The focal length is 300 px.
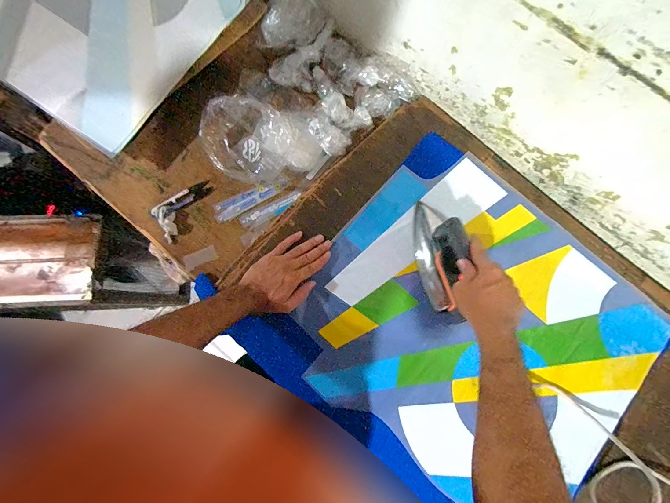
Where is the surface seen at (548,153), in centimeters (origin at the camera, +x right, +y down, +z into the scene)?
(39.7, -18.3, 56.4)

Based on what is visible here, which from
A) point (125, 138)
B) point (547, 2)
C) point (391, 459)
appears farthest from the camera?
point (125, 138)

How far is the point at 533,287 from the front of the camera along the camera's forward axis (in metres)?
0.58

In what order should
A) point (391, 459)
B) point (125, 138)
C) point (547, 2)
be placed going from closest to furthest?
point (547, 2) < point (391, 459) < point (125, 138)

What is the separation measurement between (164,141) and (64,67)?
210mm

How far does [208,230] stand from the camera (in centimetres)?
59.6

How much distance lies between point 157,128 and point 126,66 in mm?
131

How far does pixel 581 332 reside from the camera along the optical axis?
55.9 cm

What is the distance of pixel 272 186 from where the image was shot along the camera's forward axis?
62.0 cm

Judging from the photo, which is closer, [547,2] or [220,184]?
[547,2]

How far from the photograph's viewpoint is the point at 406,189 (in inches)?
23.47

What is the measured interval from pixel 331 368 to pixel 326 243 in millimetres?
224

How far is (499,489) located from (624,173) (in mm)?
522

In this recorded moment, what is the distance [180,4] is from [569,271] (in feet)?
3.07

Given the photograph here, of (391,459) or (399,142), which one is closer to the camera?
(391,459)

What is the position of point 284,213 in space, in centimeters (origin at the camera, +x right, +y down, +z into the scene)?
(-9.9, -7.4, 59.5)

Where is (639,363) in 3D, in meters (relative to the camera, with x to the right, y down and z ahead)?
(0.551, 0.203, 0.548)

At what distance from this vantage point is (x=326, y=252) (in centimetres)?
56.1

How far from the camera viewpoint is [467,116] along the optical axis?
62.3 centimetres

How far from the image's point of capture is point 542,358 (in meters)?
0.55

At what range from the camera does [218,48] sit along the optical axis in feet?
1.98

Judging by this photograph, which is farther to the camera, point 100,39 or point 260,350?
point 100,39

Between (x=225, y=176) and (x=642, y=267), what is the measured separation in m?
0.86
